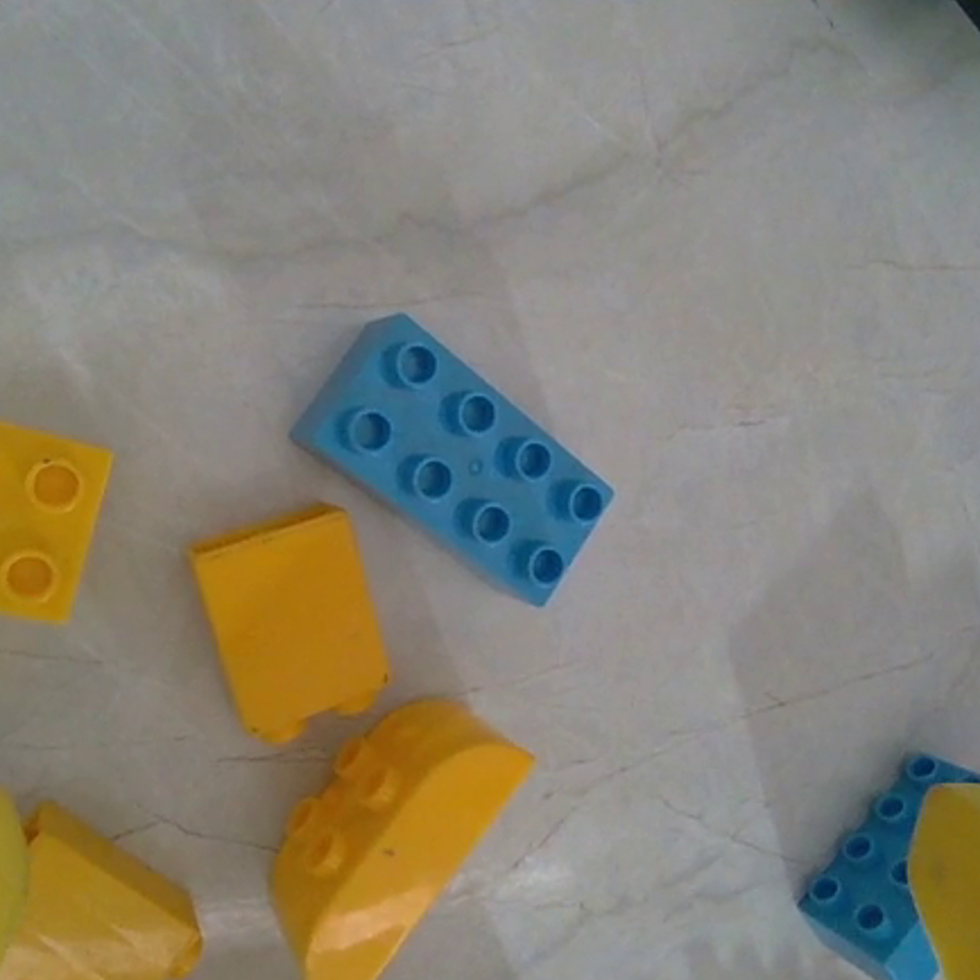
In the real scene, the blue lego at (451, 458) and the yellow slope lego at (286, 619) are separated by 4.6 cm, point to point.
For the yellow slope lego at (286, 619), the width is 3.1 cm.
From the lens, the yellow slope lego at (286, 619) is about 17.4 cm away.
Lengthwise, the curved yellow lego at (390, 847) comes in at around 5.5 cm.
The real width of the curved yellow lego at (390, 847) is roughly 3.3 cm.
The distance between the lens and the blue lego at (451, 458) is 18.3 cm.
